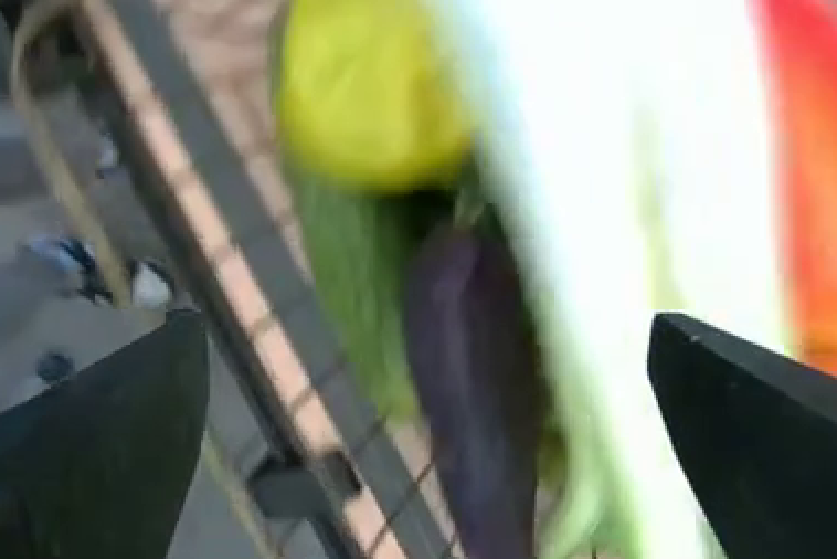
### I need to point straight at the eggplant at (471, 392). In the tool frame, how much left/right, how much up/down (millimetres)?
15 mm to the right / 55 mm down

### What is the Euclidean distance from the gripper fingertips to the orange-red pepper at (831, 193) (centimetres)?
11.4 cm

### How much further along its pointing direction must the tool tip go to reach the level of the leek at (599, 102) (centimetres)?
2.7 cm

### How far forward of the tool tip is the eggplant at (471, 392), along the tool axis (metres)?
0.068 m

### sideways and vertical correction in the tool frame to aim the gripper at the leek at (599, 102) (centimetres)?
2.8 cm to the right / 3.1 cm up

